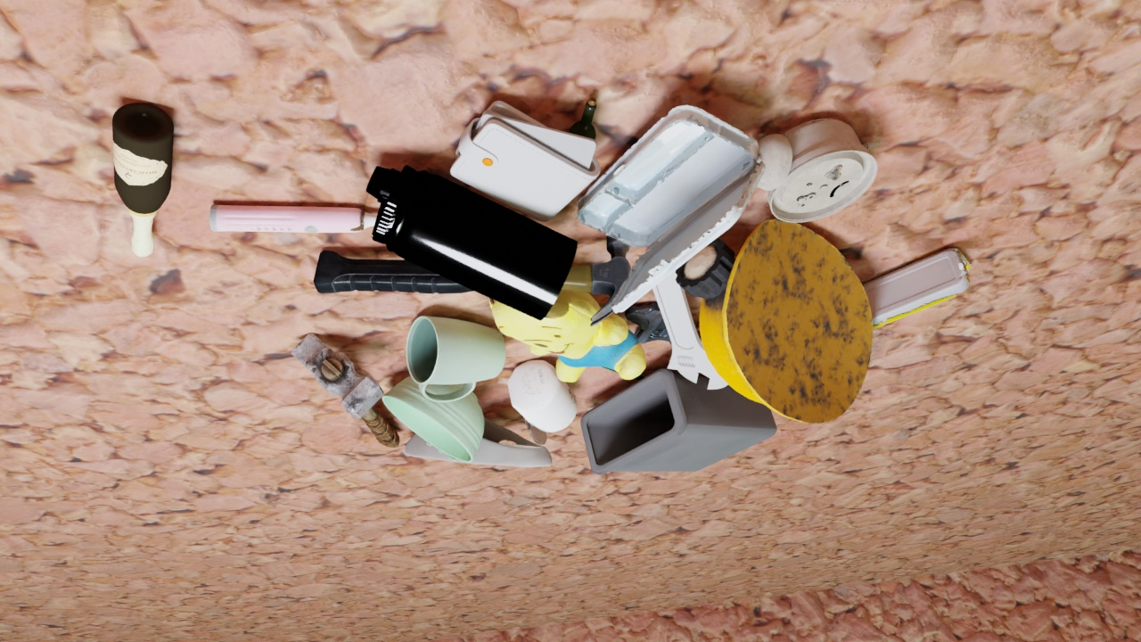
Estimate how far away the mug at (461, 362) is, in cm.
101.5
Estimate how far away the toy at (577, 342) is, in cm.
97.2
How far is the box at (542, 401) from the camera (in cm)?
117.3
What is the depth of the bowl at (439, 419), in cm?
112.0
